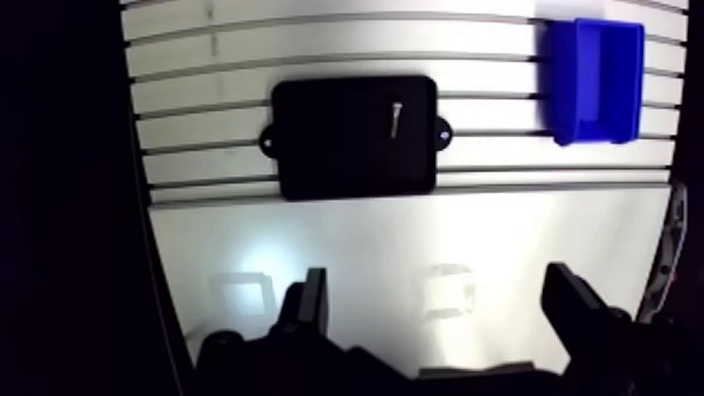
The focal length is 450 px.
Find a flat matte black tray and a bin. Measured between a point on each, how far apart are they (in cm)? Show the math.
Flat matte black tray: pixel (332, 152), depth ≈ 55.4 cm
Bin: pixel (596, 78), depth ≈ 52.8 cm
Difference in the image plane ≈ 37.5 cm
Depth difference = 55.4 − 52.8 = 2.6 cm
Distance = √(difference in the image plane² + depth difference²) = √(37.5² + 2.6²) = 37.6 cm
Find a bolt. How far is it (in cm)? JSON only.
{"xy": [395, 115], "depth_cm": 53.4}
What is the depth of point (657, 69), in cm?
52.6
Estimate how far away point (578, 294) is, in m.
0.137
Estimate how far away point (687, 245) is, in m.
1.818
